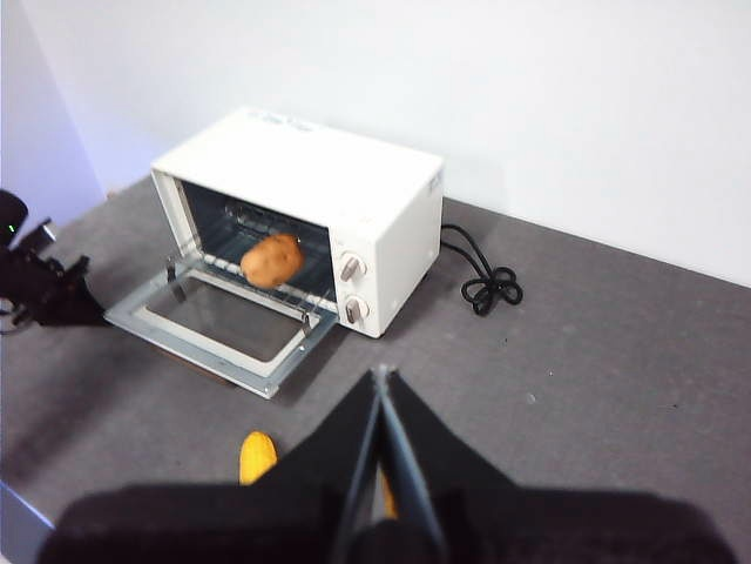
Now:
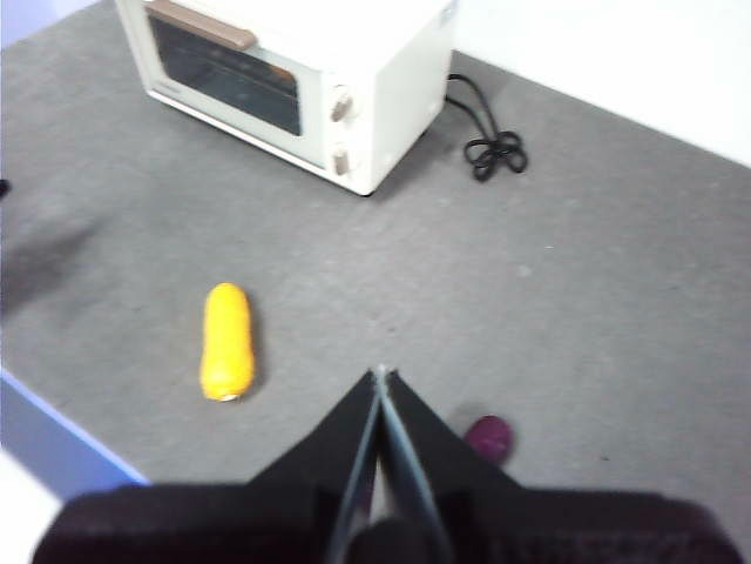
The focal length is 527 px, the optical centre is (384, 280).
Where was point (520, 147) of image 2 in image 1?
[514, 281]
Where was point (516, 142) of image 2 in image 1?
[510, 277]
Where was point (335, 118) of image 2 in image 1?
[344, 278]
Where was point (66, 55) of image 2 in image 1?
[111, 231]
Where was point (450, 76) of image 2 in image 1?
[442, 227]
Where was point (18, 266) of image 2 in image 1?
[67, 428]
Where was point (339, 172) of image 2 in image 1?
[352, 320]
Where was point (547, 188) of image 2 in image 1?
[543, 317]
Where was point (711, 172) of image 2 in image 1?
[695, 290]
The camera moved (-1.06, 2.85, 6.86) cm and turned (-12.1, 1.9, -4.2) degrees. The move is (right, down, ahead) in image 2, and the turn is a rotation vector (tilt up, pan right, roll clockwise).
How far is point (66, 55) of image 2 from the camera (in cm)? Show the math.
In image 1: (111, 231)
Lens distortion: small
With the camera's turn undone = (111, 231) rotated by (12.1, -1.9, 4.2) degrees = (83, 90)
Parallax in y = 90 − 55 = 35 px
Pixels from centre = 90 − 280 = -190 px
Depth = (focal length × move down − pixels from centre × move ahead) / parallax = (527 × 2.85 − (-190) × 6.86) / 35 = (1501.95 − (-1303.4)) / 35 = 2805.35 / 35 = 80.2 cm
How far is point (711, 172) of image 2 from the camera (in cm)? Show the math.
In image 1: (695, 290)
Lens distortion: small
With the camera's turn undone = (695, 290) rotated by (12.1, -1.9, 4.2) degrees = (678, 201)
Parallax in x = 678 − 711 = -33 px
Pixels from centre = 678 − 384 = 294 px
Depth = (focal length × move right − pixels from centre × move ahead) / parallax = (527 × (-1.06) − 294 × 6.86) / (-33) = (-558.62 − 2016.84) / (-33) = -2575.46 / (-33) = 78.0 cm
